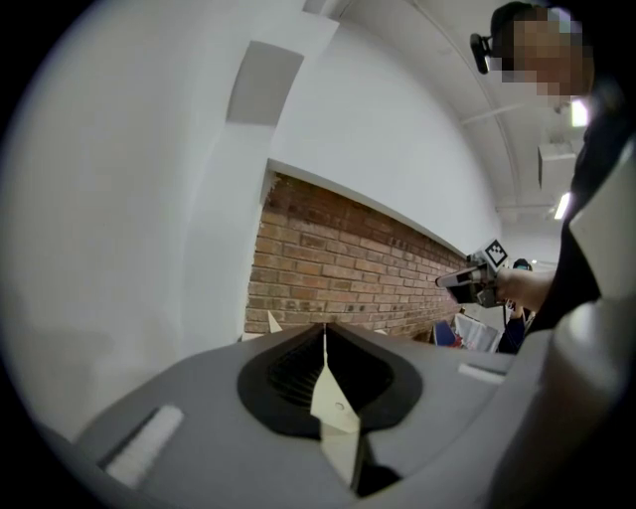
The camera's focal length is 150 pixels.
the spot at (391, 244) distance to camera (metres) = 0.83
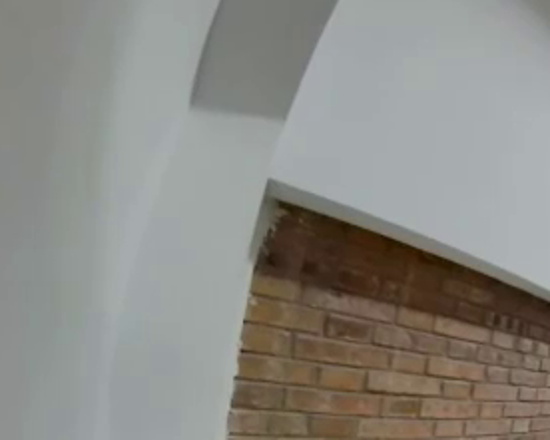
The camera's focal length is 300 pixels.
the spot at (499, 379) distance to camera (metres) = 0.64
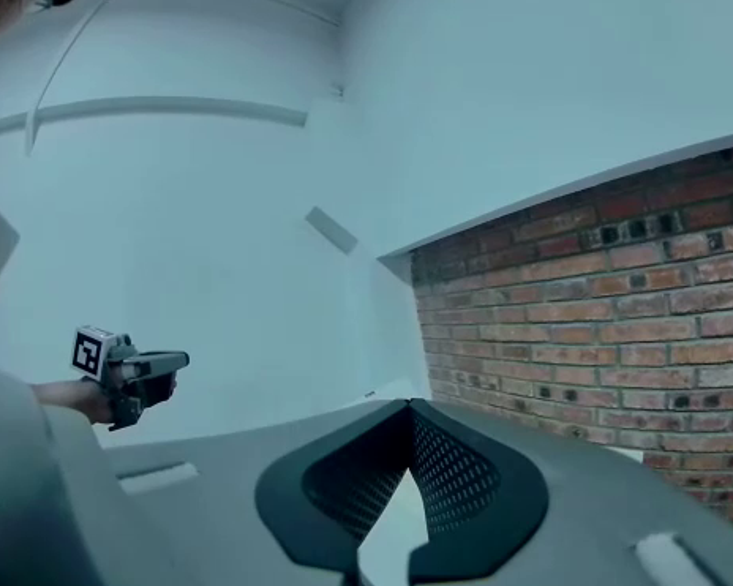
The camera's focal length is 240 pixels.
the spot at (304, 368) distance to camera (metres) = 0.92
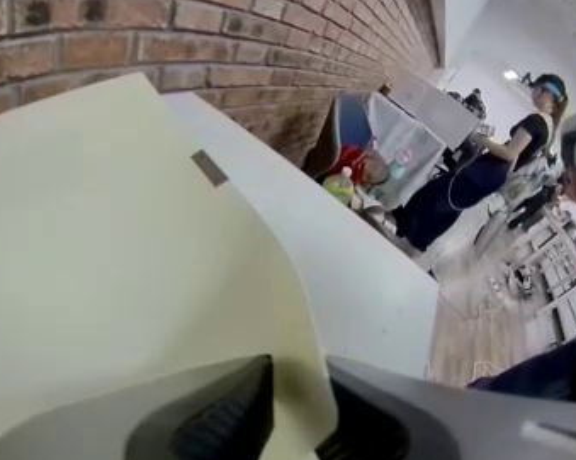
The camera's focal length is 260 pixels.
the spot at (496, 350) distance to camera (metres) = 1.46
